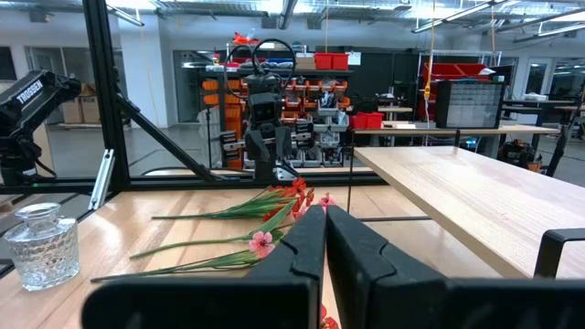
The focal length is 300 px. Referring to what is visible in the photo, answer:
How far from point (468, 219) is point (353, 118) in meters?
2.13

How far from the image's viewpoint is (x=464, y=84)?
2.25 metres

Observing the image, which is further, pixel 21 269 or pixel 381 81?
pixel 381 81

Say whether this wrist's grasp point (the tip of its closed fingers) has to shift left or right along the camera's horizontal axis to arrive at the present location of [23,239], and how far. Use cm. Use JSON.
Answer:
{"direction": "left", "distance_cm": 34.6}

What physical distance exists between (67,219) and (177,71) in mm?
4866

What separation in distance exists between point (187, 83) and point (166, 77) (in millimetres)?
341

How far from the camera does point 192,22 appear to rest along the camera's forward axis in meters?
4.57

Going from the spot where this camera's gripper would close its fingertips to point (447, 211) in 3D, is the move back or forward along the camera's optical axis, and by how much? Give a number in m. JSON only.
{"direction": "forward", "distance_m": 0.156}

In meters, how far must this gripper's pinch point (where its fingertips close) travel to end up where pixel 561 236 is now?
0.14

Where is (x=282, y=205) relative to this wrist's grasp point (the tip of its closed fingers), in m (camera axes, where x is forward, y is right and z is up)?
(0.469, -0.032, -0.057)

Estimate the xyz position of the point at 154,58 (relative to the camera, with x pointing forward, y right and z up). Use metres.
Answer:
(4.669, -2.210, 1.696)

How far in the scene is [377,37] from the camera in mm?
4490

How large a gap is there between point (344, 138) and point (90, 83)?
13.608 feet

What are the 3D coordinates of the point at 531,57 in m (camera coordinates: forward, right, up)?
(4.147, 3.343, 1.537)

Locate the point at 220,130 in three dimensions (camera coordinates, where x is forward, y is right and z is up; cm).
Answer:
(261.8, -64.4, 31.7)

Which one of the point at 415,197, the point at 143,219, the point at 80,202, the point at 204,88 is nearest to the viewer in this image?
the point at 415,197

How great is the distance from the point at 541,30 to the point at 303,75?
4.02 m

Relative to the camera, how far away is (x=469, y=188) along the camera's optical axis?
1.073ft

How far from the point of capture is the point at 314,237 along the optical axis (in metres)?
0.08

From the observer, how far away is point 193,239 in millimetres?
512

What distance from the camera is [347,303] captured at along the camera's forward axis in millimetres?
75

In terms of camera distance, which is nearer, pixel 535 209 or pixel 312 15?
pixel 535 209

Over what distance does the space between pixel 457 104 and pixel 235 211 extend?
7.357ft

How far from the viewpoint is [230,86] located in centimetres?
258.4

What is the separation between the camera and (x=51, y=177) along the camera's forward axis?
0.76 meters

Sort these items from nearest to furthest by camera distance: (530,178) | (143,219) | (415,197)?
1. (415,197)
2. (530,178)
3. (143,219)
